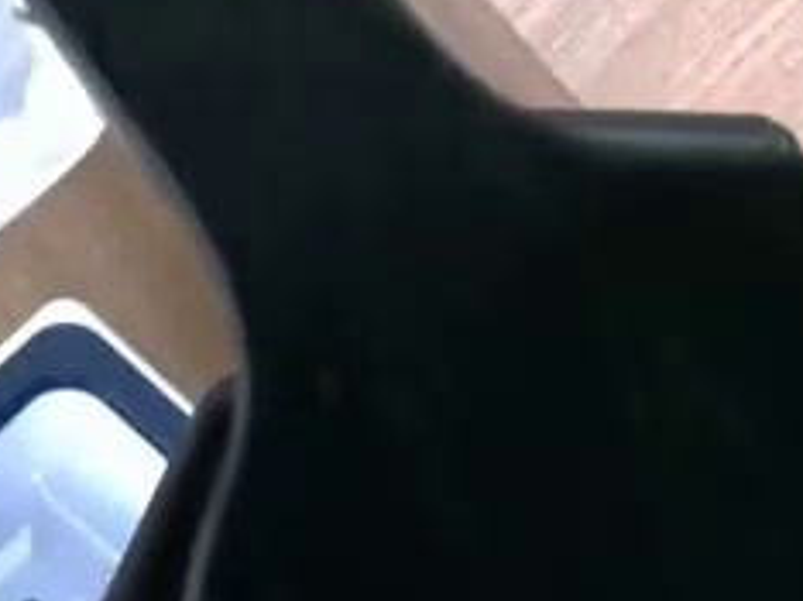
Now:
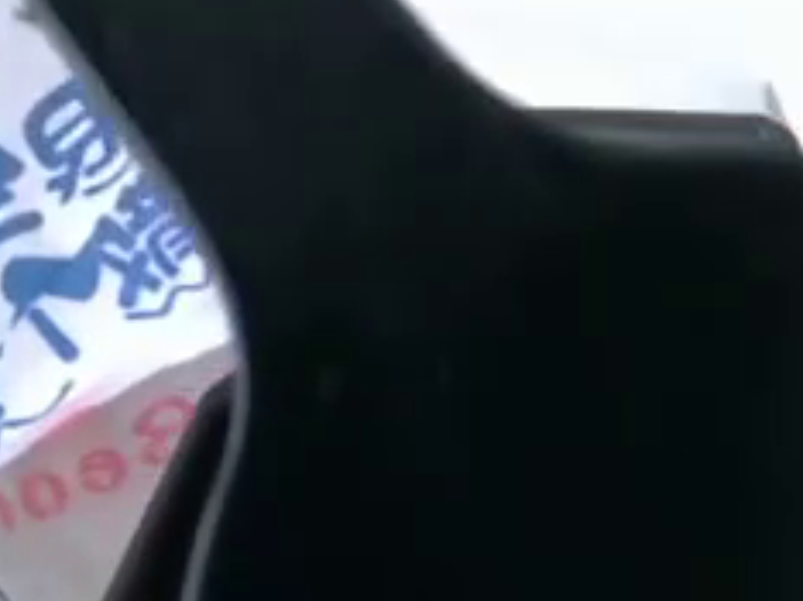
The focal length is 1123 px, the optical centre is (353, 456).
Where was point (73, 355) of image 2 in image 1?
out of view
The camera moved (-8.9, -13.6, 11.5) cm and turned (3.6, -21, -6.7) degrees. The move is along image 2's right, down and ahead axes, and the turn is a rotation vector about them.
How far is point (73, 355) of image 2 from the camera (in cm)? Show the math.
Match in image 1: out of view, so can't triangulate
Depth by eye ≈ 23.0 cm
